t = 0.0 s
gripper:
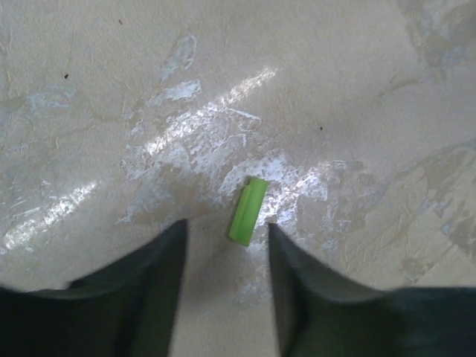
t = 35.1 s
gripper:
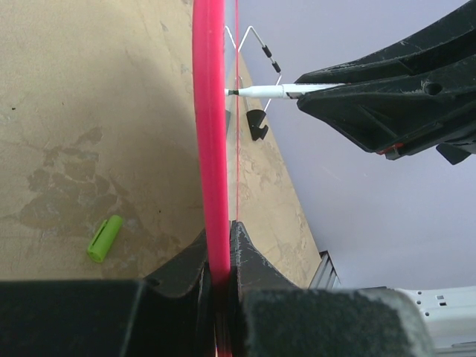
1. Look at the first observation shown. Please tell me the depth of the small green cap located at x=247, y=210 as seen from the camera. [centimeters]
About 17.4cm
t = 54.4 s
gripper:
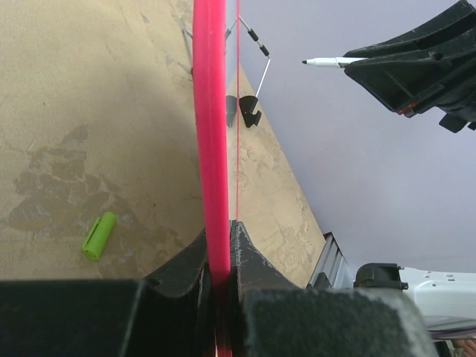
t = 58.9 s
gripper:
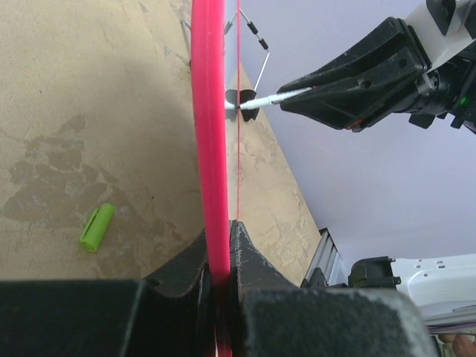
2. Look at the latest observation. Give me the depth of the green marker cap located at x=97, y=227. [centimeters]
About 23.0cm
